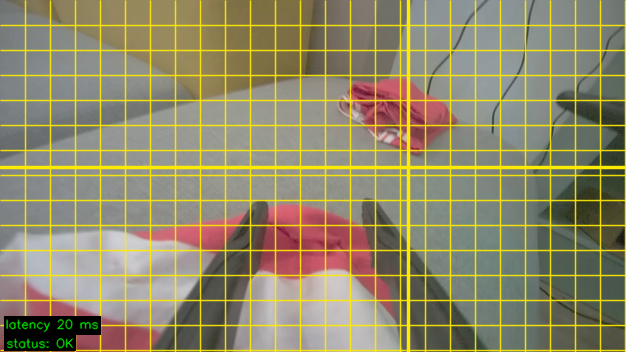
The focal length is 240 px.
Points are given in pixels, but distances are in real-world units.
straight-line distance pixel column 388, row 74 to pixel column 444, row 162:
621 mm.
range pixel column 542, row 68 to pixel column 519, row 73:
49 mm.
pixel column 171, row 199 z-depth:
186 mm.
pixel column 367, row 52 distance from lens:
616 mm.
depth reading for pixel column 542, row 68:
582 mm.
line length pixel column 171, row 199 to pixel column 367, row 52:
615 mm.
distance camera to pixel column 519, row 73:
616 mm.
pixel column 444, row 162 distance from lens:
311 mm.
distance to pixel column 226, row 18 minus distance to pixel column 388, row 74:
-369 mm.
